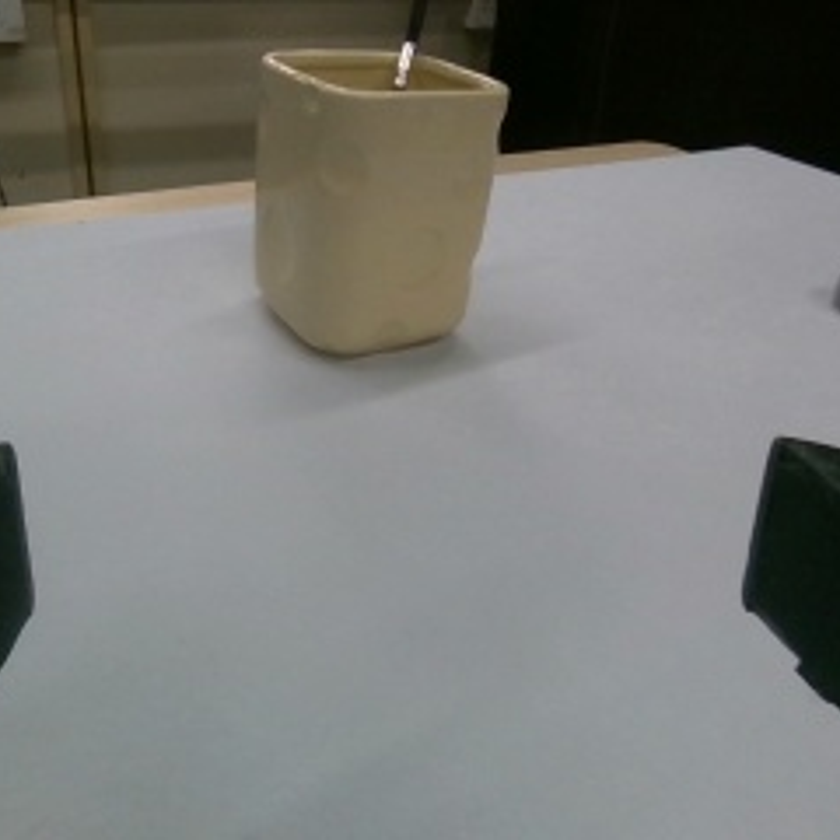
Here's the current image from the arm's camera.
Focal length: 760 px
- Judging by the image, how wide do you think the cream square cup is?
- about 9.6 centimetres
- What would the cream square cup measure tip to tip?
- about 13.5 centimetres
